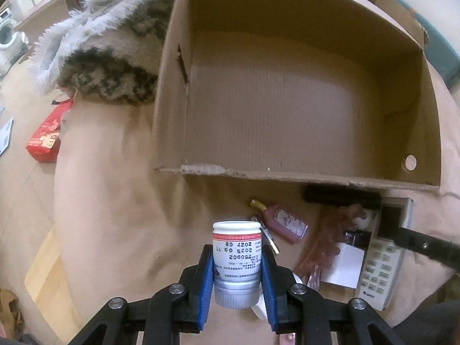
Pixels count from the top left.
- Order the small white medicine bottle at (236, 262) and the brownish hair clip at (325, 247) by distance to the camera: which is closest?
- That would be the small white medicine bottle.
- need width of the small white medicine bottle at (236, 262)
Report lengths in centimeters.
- Best guess: 2.3 centimeters.
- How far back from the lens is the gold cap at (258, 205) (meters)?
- 0.191 meters, roughly.
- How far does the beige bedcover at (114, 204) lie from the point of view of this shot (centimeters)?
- The depth is 17.3 centimeters.
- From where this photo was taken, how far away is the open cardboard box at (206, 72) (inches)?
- 7.5 inches or so.
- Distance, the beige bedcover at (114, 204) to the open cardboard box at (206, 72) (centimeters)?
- ~16.9 centimeters
